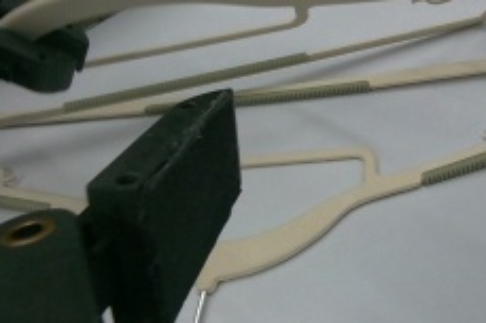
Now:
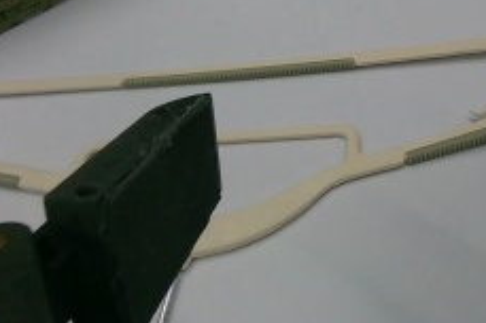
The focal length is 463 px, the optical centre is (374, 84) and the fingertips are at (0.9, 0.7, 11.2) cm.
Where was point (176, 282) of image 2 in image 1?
[204, 303]
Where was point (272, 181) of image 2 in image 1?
[293, 204]
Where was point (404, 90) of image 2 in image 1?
[418, 111]
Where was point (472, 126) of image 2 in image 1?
out of view
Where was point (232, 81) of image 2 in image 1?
[250, 106]
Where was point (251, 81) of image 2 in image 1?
[269, 105]
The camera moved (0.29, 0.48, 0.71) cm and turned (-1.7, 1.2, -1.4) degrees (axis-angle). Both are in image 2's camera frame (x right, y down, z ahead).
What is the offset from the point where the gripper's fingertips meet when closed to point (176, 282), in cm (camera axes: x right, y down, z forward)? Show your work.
Match in image 1: (204, 303)
Lens distortion: small
Without the rotation = (204, 303) rotated by (1.7, -1.2, 1.4) degrees = (190, 284)
Parallax in x = 190 − 176 = 14 px
Pixels from centre = 190 − 374 = -184 px
Depth = (focal length × move right − pixels from centre × move ahead) ÷ parallax = (463 × 0.29 − (-184) × 0.71) ÷ 14 = (134.27 − (-130.64)) ÷ 14 = 264.91 ÷ 14 = 18.9 cm
Right of the camera = (x − centre x) × depth ÷ focal length = (176 − 374) × 18.9 ÷ 463 = -8.1 cm
Down from the camera = (y − centre y) × depth ÷ focal length = (282 − 84) × 18.9 ÷ 463 = 8.1 cm
From the fingertips = (right, down, depth) − fingertips = (-8.1, 8.1, 18.9) − (0.9, 0.7, 11.2) = (-9.0, 7.4, 7.7) cm
Between the fingers? no
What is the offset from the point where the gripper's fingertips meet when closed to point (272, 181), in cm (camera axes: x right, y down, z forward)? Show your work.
Match in image 1: (293, 204)
Lens distortion: small
Without the rotation = (293, 204) rotated by (1.7, -1.2, 1.4) degrees = (281, 188)
Parallax in x = 281 − 272 = 9 px, too small to triangulate
Depth by eye ≈ 22.3 cm
Right of the camera = (x − centre x) × depth ÷ focal length = (272 − 374) × 22.3 ÷ 463 = -4.9 cm
Down from the camera = (y − centre y) × depth ÷ focal length = (181 − 84) × 22.3 ÷ 463 = 4.7 cm
From the fingertips = (right, down, depth) − fingertips = (-4.9, 4.7, 22.3) − (0.9, 0.7, 11.2) = (-5.8, 4.0, 11.1) cm
Between the fingers? no
